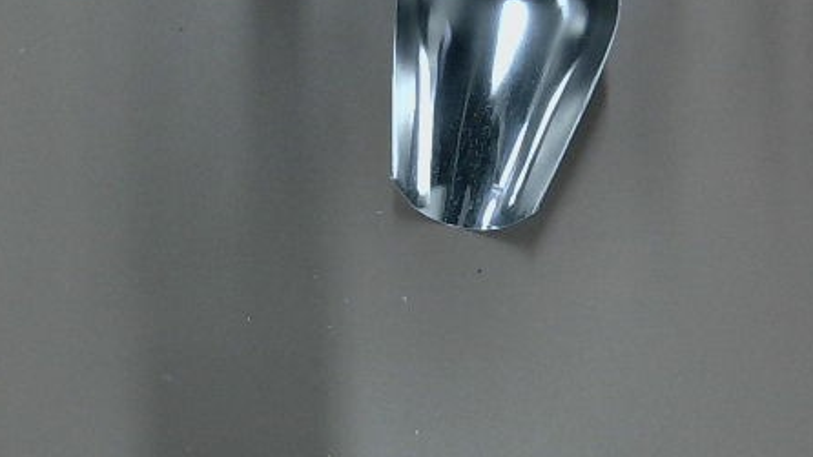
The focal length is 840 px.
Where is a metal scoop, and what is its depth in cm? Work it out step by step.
Position in the image: (507, 17)
Edges: (398, 21), (610, 38)
Size in pixels = sqrt((610 - 398)^2 + (38 - 21)^2) = 213 px
True size ≈ 9.4 cm
Distance = focal length * true size / size in pixels = 840 * 9.4 / 213 = 37.1 cm
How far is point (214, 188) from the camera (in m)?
0.404
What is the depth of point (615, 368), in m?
0.396
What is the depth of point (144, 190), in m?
0.405
